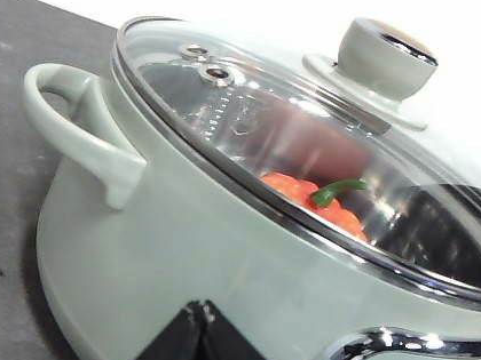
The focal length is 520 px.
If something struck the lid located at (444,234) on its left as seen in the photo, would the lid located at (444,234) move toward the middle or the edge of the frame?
the edge

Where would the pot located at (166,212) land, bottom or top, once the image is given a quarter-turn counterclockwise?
bottom

